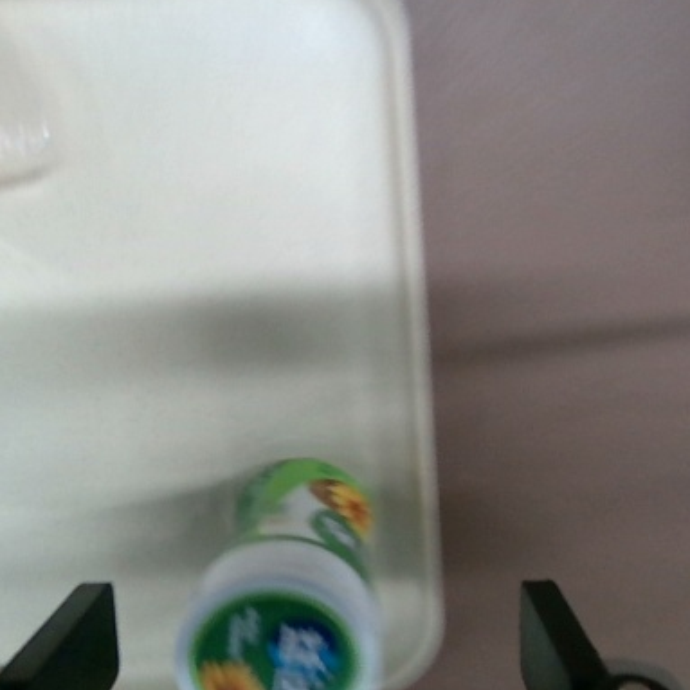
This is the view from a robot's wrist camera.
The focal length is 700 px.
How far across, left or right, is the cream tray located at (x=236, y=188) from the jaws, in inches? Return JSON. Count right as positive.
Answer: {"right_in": -1.4}
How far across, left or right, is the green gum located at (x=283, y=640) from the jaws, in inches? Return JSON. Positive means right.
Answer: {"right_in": -0.5}
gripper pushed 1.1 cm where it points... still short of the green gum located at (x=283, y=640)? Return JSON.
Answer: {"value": true}
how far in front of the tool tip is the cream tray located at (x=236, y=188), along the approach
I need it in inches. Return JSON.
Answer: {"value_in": 3.7}
